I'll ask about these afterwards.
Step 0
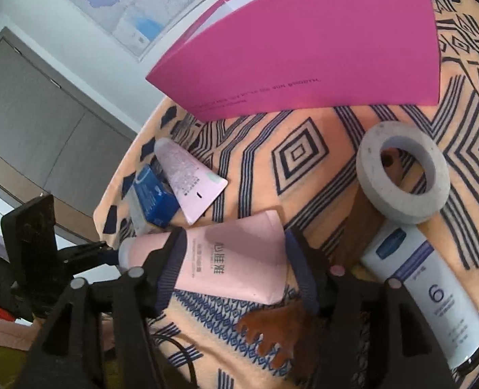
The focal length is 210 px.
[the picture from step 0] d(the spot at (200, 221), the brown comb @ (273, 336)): 12.2 cm.
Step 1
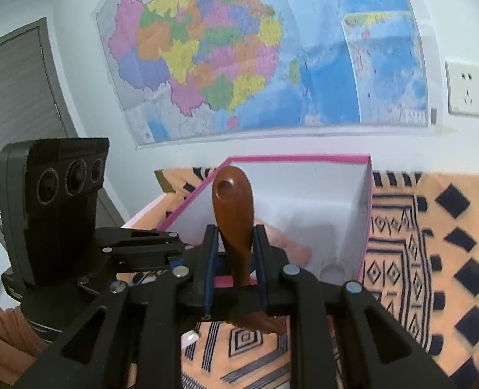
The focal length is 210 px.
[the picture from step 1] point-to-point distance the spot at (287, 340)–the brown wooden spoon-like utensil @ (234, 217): 20.9 cm.
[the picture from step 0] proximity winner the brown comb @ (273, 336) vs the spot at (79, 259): The brown comb @ (273, 336).
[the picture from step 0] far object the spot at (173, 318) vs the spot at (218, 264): The spot at (173, 318).
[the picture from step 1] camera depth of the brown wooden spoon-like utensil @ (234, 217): 11.6 cm.
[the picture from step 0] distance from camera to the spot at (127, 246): 16.1 cm.
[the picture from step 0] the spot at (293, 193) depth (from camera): 14.2 cm.
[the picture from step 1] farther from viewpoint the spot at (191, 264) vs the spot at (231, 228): The spot at (231, 228).
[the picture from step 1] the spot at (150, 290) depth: 6.9 cm.
